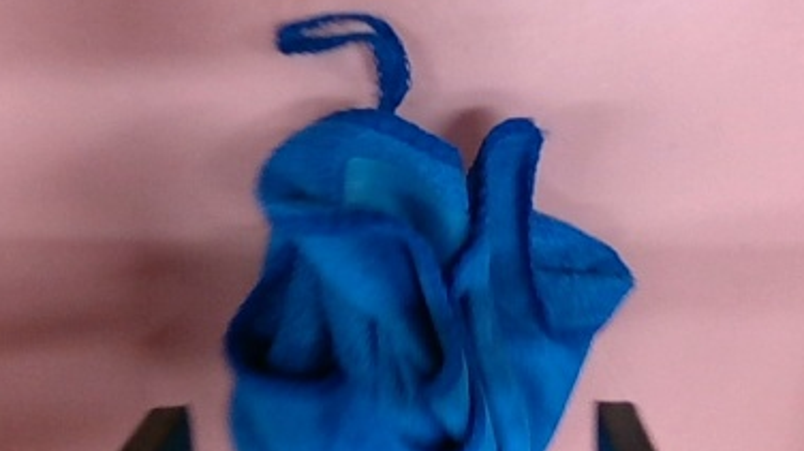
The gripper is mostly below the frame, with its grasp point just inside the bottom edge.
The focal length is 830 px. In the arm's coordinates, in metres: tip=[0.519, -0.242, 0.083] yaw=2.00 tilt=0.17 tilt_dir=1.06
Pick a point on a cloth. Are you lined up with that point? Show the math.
Cloth: pixel (411, 338)
Going straight down, the gripper lands at: (385, 332)
Gap right in the picture ≈ 0.007 m
Gap up in the picture ≈ -0.002 m
Picture right, in the arm's axes = (cos(yaw), sin(yaw)) = (cos(2.00), sin(2.00)) = (-0.416, 0.909)
Picture up, in the arm's axes = (-sin(yaw), cos(yaw)) = (-0.909, -0.416)
Move = gap right × picture right + gap up × picture up = 0.007 × (-0.416, 0.909) + (-0.002) × (-0.909, -0.416) = (-0.001, 0.007) m
Target = tip + move = (0.519, -0.242) + (-0.001, 0.007) = (0.518, -0.235) m
Length of the move = √((-0.001)² + 0.007²) = 0.007 m
Lined up (within 0.02 m)? 0.007 < 0.02, so yes
